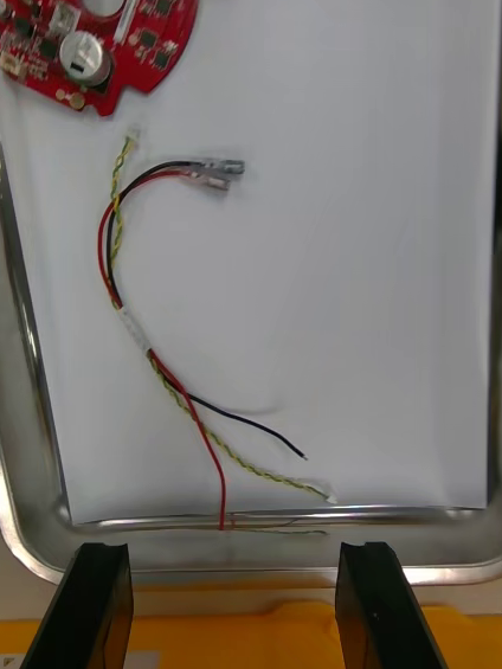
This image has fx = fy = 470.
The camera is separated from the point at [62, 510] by 0.241 m.
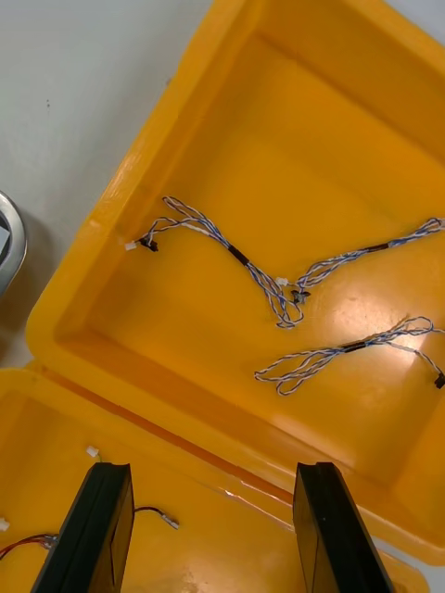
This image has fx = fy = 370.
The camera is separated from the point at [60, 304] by 0.219 m.
